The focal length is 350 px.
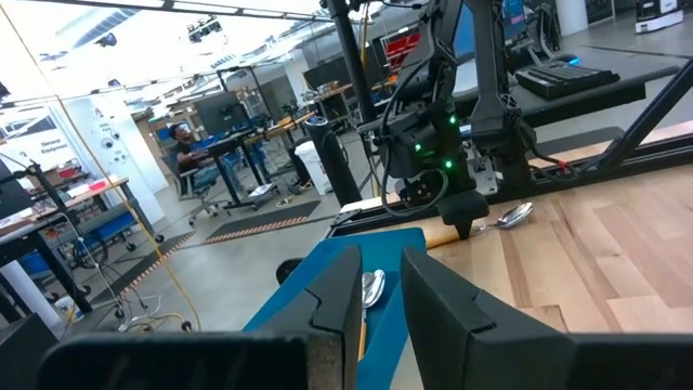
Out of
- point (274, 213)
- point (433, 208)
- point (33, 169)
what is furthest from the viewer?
point (274, 213)

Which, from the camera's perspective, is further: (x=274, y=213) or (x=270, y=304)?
(x=274, y=213)

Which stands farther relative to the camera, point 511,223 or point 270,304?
point 511,223

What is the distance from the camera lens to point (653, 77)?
0.805 meters

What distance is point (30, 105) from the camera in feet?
14.308

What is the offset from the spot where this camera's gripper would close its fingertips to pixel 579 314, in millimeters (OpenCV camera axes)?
(225, 100, 244)

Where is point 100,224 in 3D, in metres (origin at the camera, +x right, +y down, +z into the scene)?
(-2.563, 0.273, 3.568)

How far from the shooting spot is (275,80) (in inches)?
216.20

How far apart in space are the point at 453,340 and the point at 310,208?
12.356 feet

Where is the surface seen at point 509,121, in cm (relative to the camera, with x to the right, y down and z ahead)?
(26.3, -12.5, 57.4)

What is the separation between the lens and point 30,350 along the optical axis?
6.163 ft

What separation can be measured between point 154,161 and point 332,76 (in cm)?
311.6

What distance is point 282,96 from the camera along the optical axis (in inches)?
218.42

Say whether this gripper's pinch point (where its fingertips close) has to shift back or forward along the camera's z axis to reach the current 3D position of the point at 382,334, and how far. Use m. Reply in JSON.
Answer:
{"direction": "forward", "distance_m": 0.242}

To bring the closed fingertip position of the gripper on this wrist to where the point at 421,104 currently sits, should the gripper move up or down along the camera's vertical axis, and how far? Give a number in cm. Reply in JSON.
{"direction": "up", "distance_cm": 14.5}

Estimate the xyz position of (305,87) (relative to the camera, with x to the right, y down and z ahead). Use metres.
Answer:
(-0.697, -1.768, 5.585)

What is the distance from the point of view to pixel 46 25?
389.3cm

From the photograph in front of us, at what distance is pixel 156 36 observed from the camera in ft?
16.083

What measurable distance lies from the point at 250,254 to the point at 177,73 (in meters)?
3.410

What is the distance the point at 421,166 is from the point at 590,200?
0.281 m

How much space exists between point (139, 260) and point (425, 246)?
4.551m

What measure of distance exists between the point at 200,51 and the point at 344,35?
4937 millimetres

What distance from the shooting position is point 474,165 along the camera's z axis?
2.508ft

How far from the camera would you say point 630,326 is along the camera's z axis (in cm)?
32.2

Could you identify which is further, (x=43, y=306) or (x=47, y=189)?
(x=43, y=306)

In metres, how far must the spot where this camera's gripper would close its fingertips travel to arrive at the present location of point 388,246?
0.436

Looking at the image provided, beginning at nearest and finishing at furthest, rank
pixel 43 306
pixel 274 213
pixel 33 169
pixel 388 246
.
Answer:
pixel 388 246
pixel 33 169
pixel 43 306
pixel 274 213
